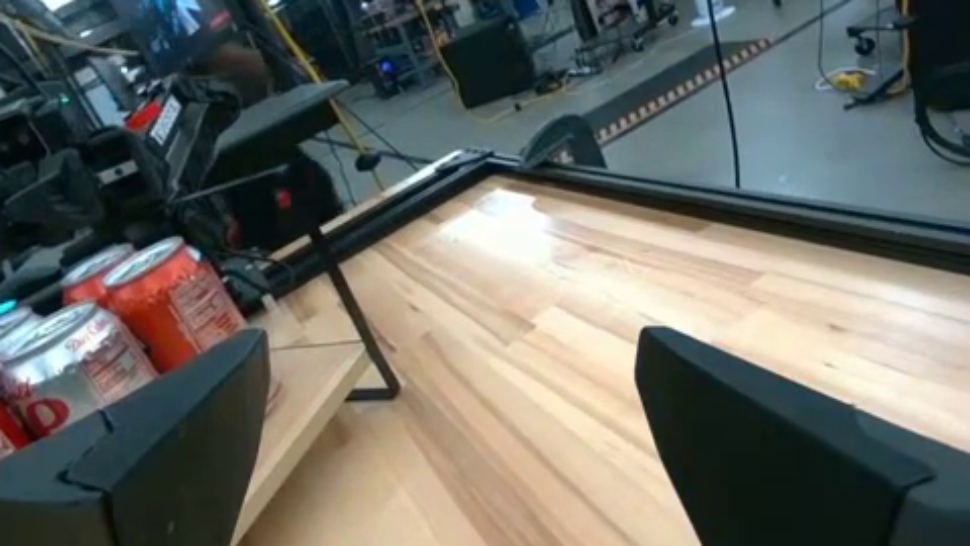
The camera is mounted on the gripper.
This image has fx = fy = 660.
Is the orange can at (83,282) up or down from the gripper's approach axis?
down

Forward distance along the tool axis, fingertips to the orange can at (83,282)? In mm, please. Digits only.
296

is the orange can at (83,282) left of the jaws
yes

